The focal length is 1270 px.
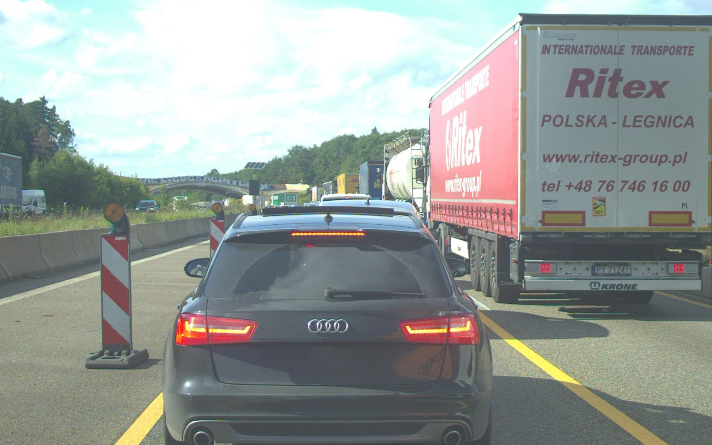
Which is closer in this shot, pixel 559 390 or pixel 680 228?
pixel 559 390

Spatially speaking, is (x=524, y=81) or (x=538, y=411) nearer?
(x=538, y=411)

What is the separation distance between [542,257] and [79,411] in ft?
28.6

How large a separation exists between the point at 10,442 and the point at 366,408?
2.85 metres

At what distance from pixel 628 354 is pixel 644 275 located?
12.3ft

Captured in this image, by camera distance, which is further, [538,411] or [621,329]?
[621,329]

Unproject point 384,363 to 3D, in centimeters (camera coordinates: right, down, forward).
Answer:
(16, 73, 646)

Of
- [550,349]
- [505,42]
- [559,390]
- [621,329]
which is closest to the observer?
[559,390]

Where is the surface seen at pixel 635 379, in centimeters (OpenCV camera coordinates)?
(247, 141, 1116)

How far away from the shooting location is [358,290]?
6.52m

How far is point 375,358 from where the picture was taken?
652cm

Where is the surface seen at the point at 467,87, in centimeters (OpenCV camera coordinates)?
(216, -246, 2411)

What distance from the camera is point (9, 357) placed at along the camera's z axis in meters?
12.3

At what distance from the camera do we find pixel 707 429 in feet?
28.2

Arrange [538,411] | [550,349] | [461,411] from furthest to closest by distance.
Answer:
[550,349]
[538,411]
[461,411]

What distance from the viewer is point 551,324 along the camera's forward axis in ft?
53.2

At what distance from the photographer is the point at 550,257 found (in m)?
16.6

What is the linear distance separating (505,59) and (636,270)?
395 cm

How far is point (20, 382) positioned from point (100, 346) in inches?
104

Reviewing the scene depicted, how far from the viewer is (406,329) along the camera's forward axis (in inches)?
253

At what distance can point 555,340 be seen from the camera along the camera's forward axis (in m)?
14.3

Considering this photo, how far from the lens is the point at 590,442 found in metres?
8.14

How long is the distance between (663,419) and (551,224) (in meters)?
7.27
